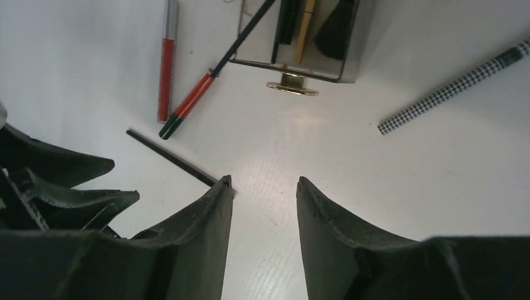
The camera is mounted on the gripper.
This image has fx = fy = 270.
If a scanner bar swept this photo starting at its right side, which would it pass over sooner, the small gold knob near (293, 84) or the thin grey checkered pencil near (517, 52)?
The thin grey checkered pencil.
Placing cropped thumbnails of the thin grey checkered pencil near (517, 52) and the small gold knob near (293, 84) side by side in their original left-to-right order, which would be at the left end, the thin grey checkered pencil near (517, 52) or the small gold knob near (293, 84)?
The small gold knob.
